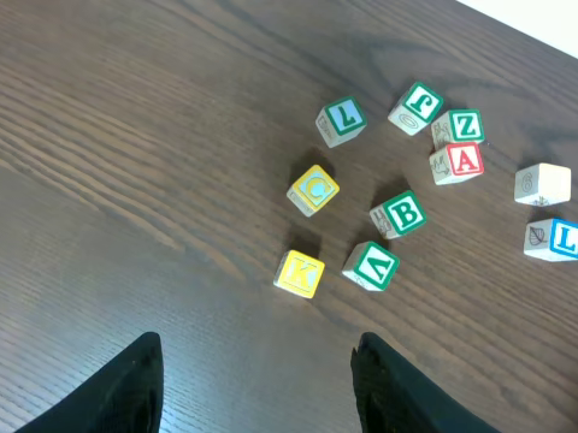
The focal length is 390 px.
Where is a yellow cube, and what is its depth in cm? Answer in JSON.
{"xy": [299, 272], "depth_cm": 30.8}
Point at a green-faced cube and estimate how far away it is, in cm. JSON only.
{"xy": [342, 122], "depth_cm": 33.2}
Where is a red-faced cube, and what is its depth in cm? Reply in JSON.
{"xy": [454, 161], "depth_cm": 33.6}
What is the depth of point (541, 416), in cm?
33.6
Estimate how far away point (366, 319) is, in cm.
33.7
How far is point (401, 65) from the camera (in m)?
0.382
